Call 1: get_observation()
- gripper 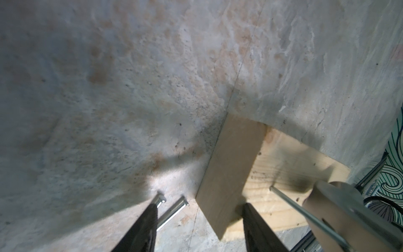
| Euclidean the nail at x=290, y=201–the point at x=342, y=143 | 257 mm |
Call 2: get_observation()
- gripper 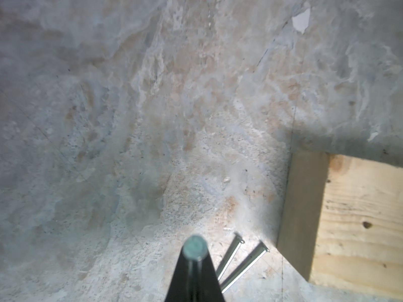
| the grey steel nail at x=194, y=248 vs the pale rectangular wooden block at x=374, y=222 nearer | the grey steel nail |
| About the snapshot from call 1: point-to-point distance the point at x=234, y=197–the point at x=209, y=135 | 45 mm |
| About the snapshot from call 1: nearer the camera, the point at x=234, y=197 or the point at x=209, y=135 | the point at x=234, y=197 |
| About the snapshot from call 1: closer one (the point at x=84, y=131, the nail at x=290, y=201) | the point at x=84, y=131 |
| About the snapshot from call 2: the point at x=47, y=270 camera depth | 131 mm |
